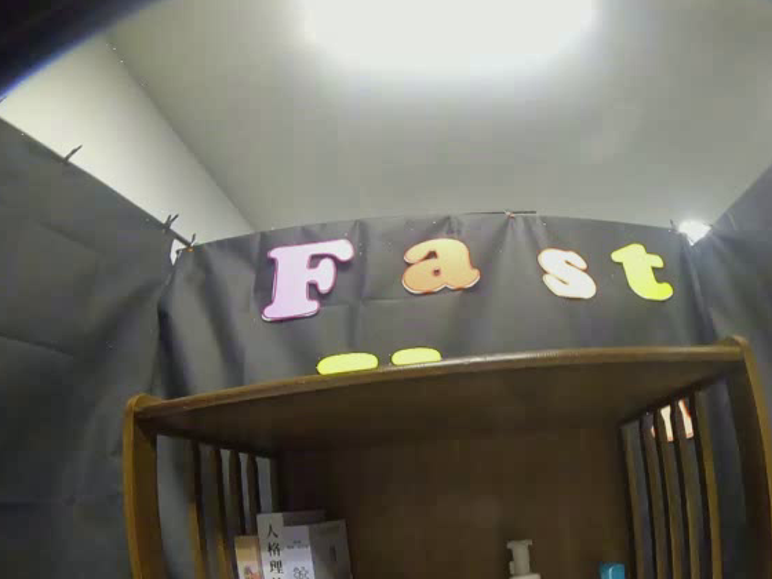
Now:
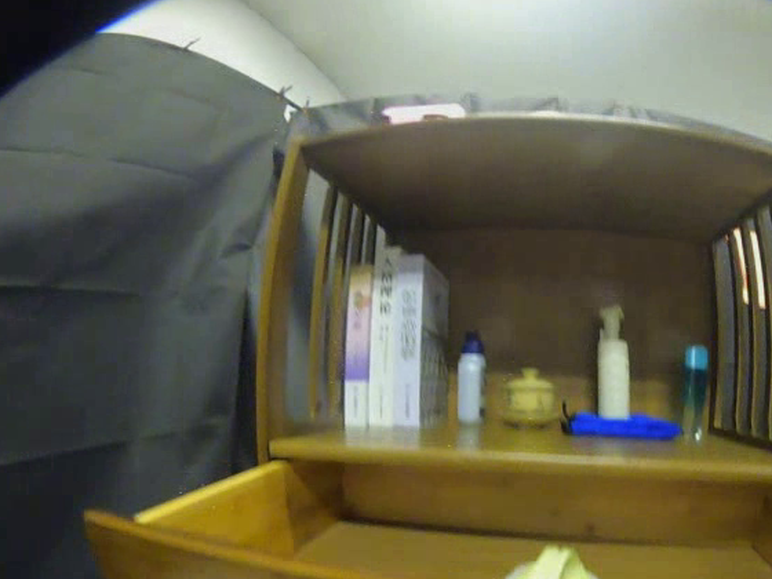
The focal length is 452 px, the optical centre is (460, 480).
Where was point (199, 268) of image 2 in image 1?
[94, 465]
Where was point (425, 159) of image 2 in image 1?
[292, 410]
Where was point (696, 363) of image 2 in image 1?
out of view
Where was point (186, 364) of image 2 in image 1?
[98, 576]
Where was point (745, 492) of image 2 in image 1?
out of view
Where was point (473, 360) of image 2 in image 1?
out of view
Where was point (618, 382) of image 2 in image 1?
out of view
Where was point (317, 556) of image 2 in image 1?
out of view
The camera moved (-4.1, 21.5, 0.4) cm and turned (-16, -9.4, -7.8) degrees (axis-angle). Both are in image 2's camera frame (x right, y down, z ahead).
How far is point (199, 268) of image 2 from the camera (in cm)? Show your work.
Same point in image 1: (94, 465)
Lens distortion: too large to triangulate
Estimated depth ≈ 83.3 cm
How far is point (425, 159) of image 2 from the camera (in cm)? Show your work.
Same point in image 1: (292, 410)
Lens distortion: too large to triangulate
Estimated depth ≈ 38.2 cm
